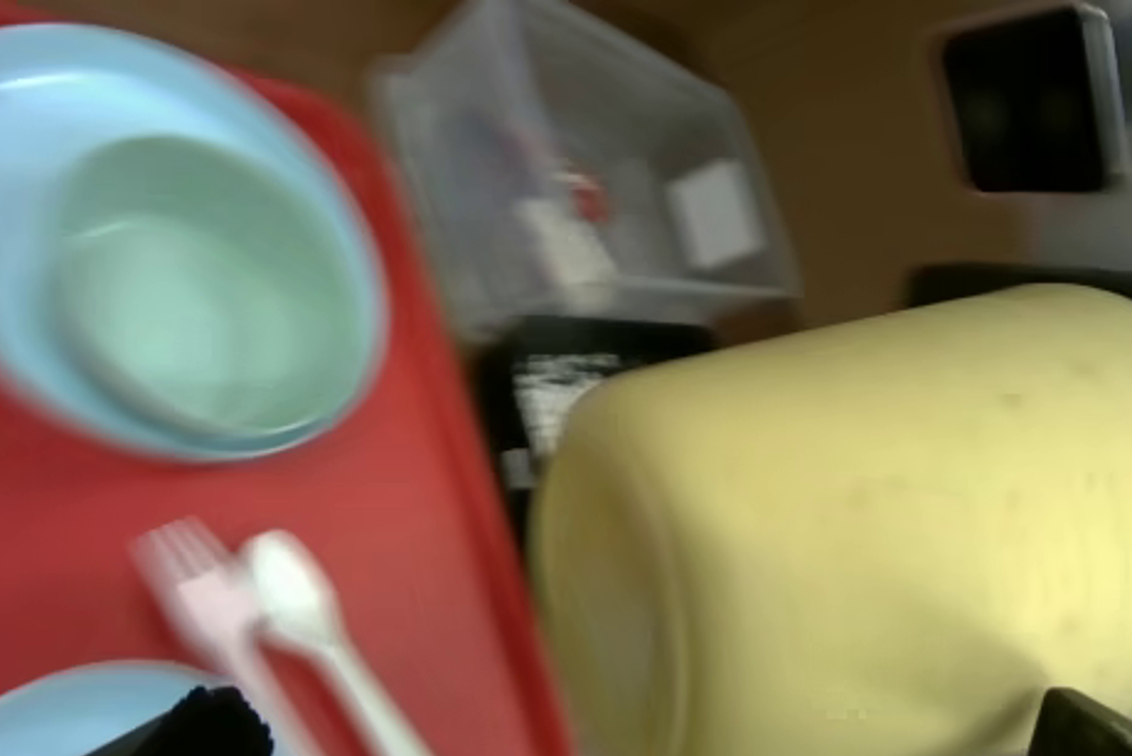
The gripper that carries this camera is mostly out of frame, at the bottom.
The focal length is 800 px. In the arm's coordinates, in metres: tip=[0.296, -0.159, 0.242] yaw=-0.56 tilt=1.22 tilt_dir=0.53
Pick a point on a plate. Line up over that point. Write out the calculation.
Plate: at (38, 727)
Spot straight below the gripper: (640, 728)
Offset right in the image ~ 0.005 m (as if seen from straight overhead; perspective puts the point's pixel left of the landing spot)
Offset up in the image ~ 0.027 m
Image right, in the arm's axes = (cos(yaw), sin(yaw)) = (cos(-0.56), sin(-0.56)) = (0.847, -0.531)
Image up, in the arm's axes = (-sin(yaw), cos(yaw)) = (0.531, 0.847)
Move = offset right * image right + offset up * image up = 0.005 * (0.847, -0.531) + 0.027 * (0.531, 0.847) = (0.019, 0.020) m
Goal = tip + move = (0.296, -0.159) + (0.019, 0.020) = (0.315, -0.139) m
Distance to move = sqrt(0.019**2 + 0.020**2) = 0.028 m
Lined up before the move (within 0.02 m)? 0.028 >= 0.02, so no
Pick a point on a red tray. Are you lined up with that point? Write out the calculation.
Red tray: at (3, 602)
Spot straight below the gripper: (640, 728)
Offset right in the image ~ -0.014 m
Offset up in the image ~ 0.064 m
Image right, in the arm's axes = (cos(yaw), sin(yaw)) = (cos(-0.56), sin(-0.56)) = (0.847, -0.531)
Image up, in the arm's axes = (-sin(yaw), cos(yaw)) = (0.531, 0.847)
Move = offset right * image right + offset up * image up = -0.014 * (0.847, -0.531) + 0.064 * (0.531, 0.847) = (0.022, 0.062) m
Goal = tip + move = (0.296, -0.159) + (0.022, 0.062) = (0.318, -0.097) m
Distance to move = sqrt(0.022**2 + 0.062**2) = 0.066 m
Lined up (within 0.02 m)? 0.066 >= 0.02, so no
